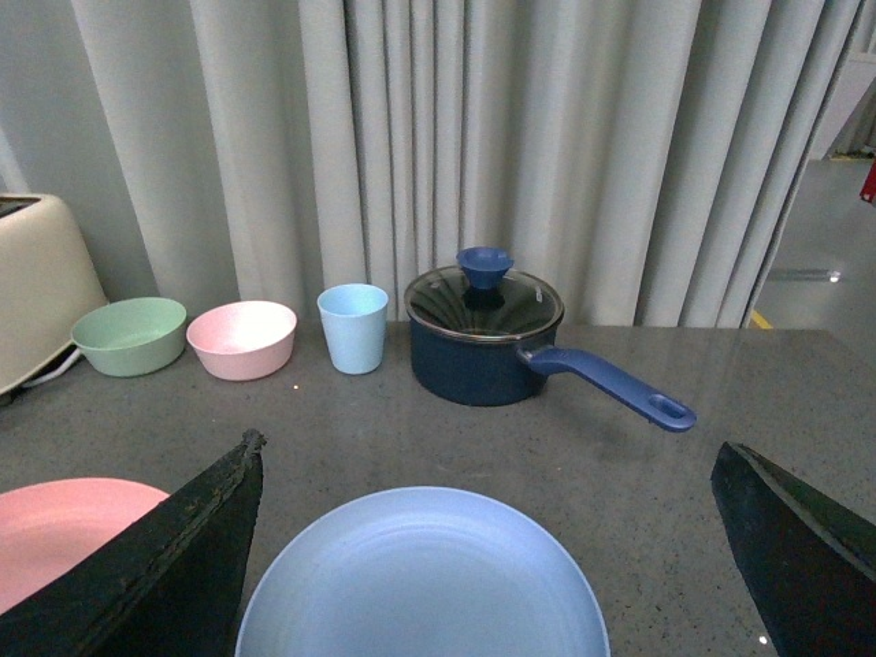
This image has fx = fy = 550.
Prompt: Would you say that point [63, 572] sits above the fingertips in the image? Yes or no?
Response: No

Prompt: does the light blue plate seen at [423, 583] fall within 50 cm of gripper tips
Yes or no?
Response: Yes

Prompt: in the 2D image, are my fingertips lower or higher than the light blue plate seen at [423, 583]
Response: Higher

